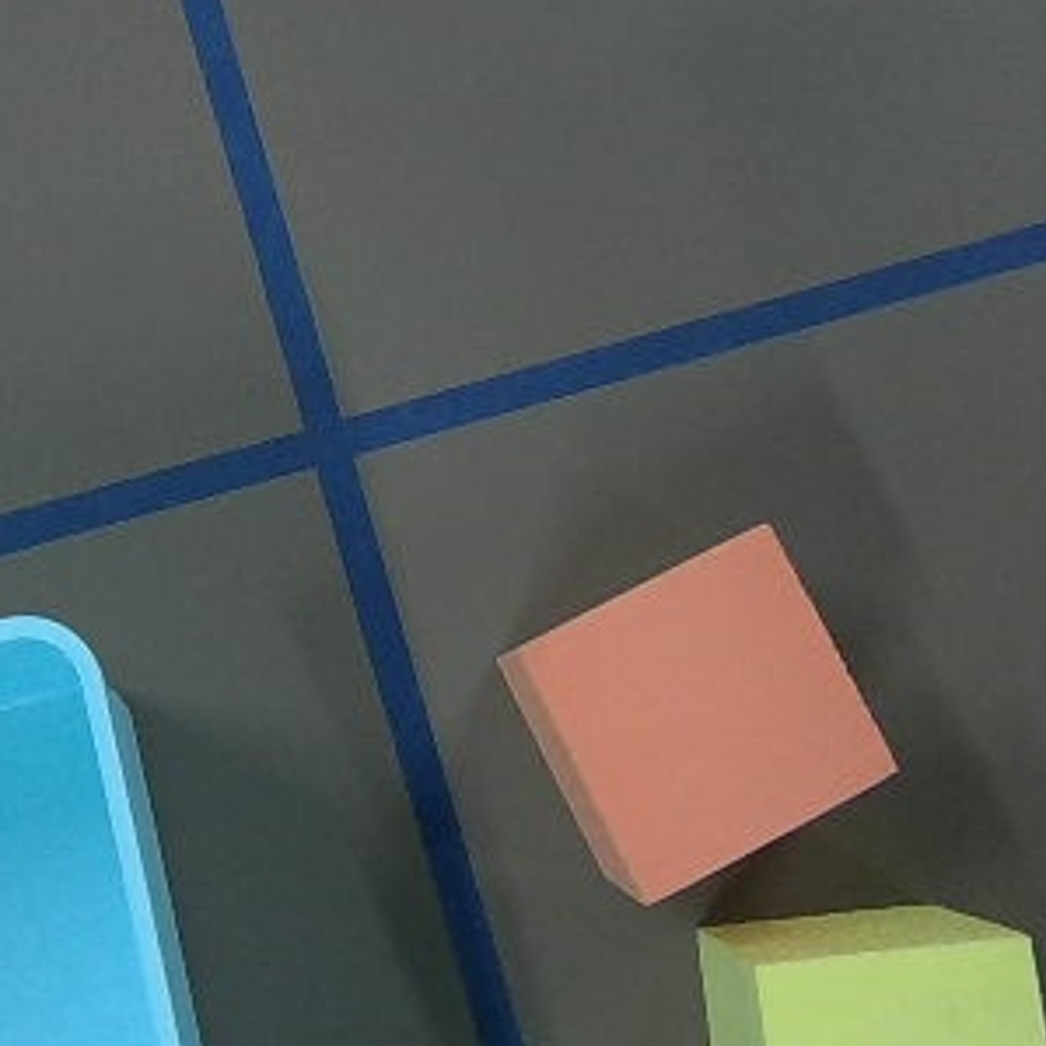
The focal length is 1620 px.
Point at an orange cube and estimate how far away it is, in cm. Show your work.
Pixel: (701, 722)
Edge pixels: (634, 588), (762, 844)
Size in the image = √((762 − 634)² + (844 − 588)²) = 286 px
Real size ≈ 6.1 cm
Depth = focal length × real size ÷ size in the image = 1620 × 6.1 ÷ 286 = 34.6 cm
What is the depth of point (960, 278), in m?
0.427
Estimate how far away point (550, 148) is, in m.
0.427
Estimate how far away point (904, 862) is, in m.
0.405
